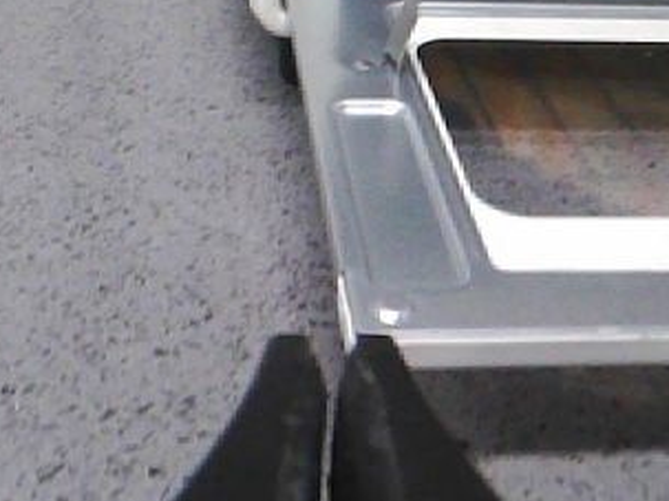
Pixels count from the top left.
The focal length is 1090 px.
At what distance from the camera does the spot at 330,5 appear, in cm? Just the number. 29.5
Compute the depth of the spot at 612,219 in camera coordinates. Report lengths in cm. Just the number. 22.1
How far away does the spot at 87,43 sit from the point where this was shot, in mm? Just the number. 376
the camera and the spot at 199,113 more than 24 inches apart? No.
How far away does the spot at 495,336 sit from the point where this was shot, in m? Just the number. 0.190
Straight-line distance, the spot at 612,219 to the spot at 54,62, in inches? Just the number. 8.4
